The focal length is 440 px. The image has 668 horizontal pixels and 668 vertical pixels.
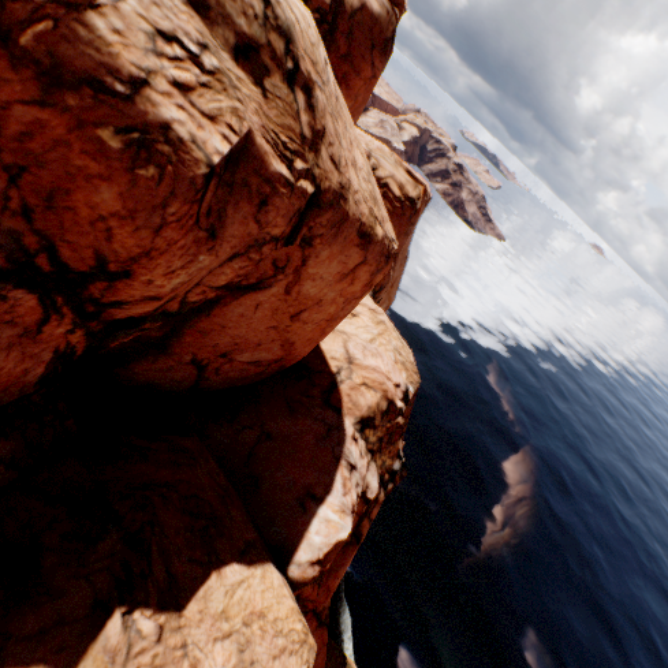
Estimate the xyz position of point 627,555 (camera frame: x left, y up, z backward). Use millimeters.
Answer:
(-40321, -30411, -58561)

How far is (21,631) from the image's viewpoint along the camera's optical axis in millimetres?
7382

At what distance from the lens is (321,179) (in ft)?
41.2

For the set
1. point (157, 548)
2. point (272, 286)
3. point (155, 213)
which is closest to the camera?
point (155, 213)

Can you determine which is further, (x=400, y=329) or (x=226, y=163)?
(x=400, y=329)

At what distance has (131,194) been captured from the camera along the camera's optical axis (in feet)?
24.4

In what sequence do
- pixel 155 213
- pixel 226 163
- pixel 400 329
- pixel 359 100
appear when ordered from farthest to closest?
pixel 400 329 > pixel 359 100 > pixel 226 163 > pixel 155 213

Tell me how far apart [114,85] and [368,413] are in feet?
55.0

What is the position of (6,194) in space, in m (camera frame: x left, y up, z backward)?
(5.28, 2.23, -7.18)

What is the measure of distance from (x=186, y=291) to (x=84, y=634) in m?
7.32

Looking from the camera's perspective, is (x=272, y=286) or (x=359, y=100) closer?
(x=272, y=286)

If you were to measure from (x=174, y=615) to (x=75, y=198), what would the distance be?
30.7 ft

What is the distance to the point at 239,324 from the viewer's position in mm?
14963

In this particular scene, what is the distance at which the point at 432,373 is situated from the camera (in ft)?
195

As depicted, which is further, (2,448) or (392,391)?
(392,391)

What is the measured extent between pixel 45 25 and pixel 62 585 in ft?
31.4

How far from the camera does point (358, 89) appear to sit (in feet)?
63.1

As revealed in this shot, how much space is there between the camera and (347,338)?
2328 centimetres

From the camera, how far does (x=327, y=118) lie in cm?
1277

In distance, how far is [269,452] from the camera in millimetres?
18230

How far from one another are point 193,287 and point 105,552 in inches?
245

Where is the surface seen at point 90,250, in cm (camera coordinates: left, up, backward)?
(440, 150, -802)

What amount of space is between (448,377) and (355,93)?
157ft
